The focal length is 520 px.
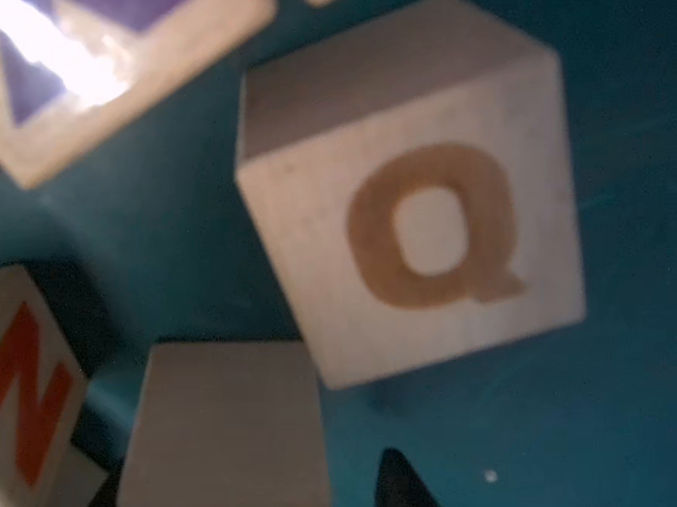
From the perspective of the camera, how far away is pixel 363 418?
0.111m

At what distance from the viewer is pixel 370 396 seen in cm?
10.9

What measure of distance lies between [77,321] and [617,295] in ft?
0.318

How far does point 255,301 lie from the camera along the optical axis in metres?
0.092

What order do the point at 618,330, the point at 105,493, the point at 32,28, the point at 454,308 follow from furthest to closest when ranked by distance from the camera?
the point at 618,330 → the point at 105,493 → the point at 454,308 → the point at 32,28

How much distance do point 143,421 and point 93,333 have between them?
21 millimetres

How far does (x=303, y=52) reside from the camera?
7.0 cm

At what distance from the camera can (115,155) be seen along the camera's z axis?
74 mm

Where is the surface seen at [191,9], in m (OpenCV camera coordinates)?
(-0.012, -0.019, 0.041)

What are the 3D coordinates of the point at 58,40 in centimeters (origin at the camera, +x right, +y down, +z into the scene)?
(-2.4, -1.7, 4.0)

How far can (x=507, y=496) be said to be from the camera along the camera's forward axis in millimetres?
131

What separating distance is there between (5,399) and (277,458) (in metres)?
0.041

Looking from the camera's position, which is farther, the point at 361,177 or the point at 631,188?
the point at 631,188

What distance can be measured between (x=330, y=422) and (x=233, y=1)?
8.7 centimetres

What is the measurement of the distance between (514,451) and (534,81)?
0.092 metres

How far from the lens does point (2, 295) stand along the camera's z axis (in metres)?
0.073

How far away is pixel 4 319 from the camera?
0.236ft

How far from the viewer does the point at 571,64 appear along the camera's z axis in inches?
3.16

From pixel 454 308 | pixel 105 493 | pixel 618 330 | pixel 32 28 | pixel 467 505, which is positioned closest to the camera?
pixel 32 28

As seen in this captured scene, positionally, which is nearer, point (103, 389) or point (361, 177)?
point (361, 177)

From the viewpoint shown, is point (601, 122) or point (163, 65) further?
point (601, 122)

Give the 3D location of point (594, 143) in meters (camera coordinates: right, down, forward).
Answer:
(0.038, -0.016, 0.088)
